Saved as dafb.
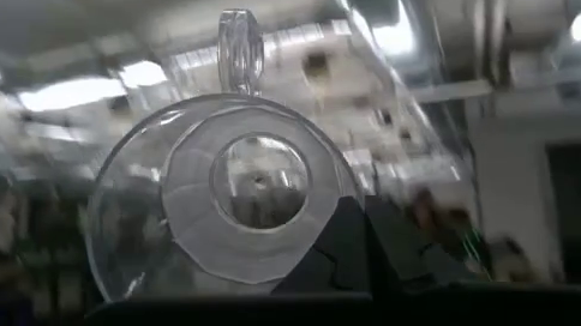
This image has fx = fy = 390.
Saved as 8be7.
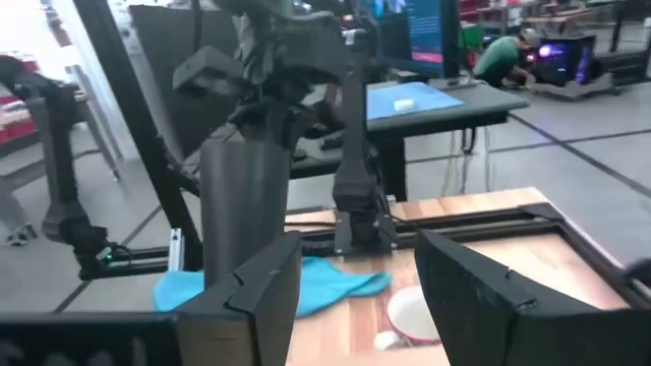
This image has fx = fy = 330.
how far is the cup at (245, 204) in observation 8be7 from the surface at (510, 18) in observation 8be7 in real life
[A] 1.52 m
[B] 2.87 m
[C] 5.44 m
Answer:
[C]
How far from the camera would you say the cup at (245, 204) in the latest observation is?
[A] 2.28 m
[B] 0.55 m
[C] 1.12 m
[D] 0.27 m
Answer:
[D]
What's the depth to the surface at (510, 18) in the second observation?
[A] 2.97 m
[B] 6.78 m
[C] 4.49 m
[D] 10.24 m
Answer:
[C]
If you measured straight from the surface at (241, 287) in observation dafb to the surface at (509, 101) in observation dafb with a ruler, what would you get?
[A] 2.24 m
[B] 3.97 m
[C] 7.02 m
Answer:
[B]
